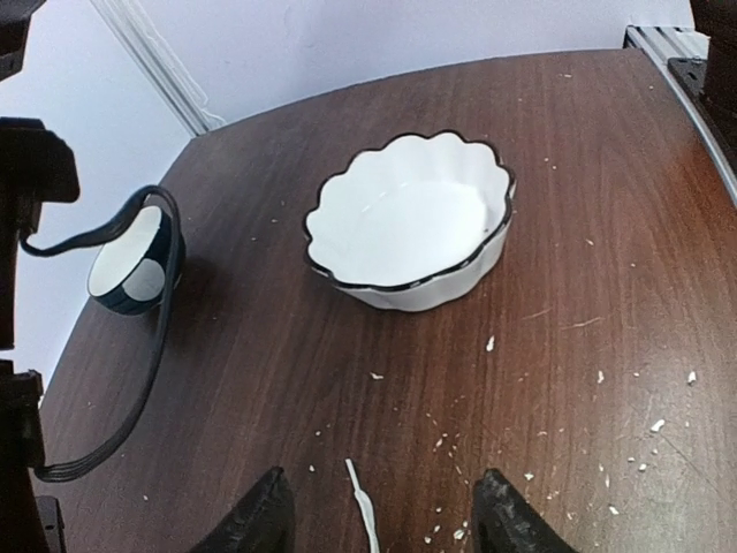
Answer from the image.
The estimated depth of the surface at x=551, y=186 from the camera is 259 mm.
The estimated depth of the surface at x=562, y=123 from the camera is 292 mm.
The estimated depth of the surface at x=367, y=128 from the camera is 389 mm.
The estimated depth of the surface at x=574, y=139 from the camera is 276 mm.
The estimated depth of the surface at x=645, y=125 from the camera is 258 mm.
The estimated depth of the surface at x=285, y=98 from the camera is 589 mm.
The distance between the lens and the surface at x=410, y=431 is 199 mm.
